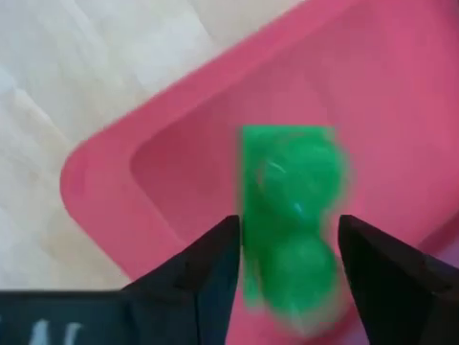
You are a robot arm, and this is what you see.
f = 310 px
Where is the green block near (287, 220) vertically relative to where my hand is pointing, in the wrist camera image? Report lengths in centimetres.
Up by 1.2 centimetres.
